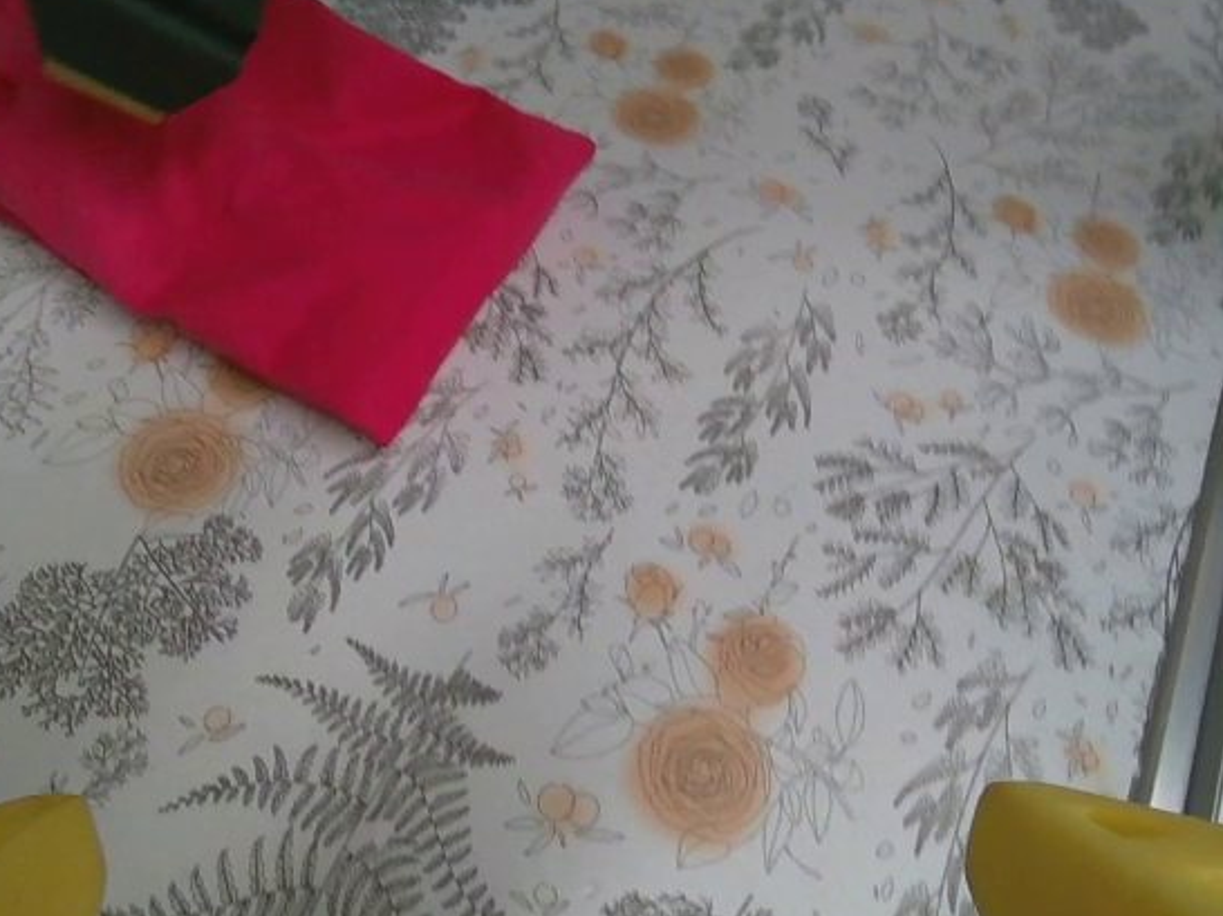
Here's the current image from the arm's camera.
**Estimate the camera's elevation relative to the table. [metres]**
0.253 meters

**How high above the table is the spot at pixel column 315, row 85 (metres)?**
0.030 meters

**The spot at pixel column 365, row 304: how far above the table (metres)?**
0.018 meters

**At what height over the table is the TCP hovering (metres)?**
0.154 meters

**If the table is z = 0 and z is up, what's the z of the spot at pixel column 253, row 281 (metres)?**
0.016 meters

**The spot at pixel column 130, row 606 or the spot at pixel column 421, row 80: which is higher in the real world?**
The spot at pixel column 421, row 80

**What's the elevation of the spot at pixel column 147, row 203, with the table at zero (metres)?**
0.026 meters

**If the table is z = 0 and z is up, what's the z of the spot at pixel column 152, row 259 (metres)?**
0.017 meters

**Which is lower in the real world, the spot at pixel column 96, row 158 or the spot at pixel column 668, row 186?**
The spot at pixel column 668, row 186

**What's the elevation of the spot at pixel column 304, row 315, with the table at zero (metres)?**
0.015 meters

